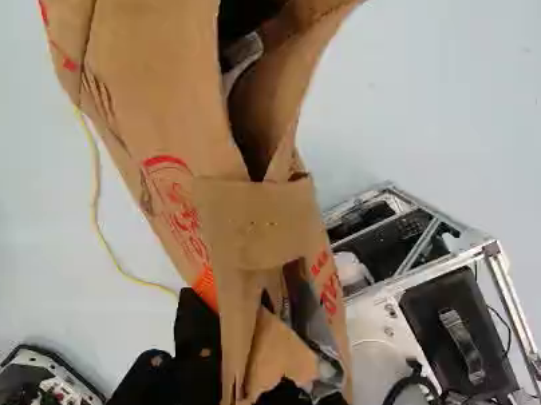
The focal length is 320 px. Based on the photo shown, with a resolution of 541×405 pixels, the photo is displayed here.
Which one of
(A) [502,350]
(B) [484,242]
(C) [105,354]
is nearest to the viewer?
(B) [484,242]

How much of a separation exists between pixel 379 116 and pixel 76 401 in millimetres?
1597

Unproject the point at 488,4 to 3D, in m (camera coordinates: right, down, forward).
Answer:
(0.587, -0.537, 0.984)

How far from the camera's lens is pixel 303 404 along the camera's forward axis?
0.12 meters

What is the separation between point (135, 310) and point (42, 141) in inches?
29.19

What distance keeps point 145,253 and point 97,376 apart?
69.0 centimetres

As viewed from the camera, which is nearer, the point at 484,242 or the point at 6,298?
the point at 484,242

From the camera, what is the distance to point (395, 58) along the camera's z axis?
40.07 inches

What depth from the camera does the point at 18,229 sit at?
1141 mm

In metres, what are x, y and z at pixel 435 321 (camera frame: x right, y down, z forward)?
(0.314, 0.231, 0.644)

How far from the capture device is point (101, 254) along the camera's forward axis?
3.835 feet

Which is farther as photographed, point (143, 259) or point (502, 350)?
point (143, 259)

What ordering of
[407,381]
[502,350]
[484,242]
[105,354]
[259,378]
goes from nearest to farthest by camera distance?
[259,378] → [407,381] → [484,242] → [502,350] → [105,354]

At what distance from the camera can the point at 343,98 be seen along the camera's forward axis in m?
1.04

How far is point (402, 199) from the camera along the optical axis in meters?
0.94

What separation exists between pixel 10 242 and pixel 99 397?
79.4 centimetres

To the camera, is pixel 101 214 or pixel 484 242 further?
pixel 101 214

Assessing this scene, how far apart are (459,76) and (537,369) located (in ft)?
2.58

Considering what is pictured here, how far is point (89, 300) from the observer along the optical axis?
121.8 centimetres

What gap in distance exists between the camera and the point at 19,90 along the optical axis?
3.329 ft

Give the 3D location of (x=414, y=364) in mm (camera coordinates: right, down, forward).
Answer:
(263, 300, 608)

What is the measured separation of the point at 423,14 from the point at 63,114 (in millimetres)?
1154

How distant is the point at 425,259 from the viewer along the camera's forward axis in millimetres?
638
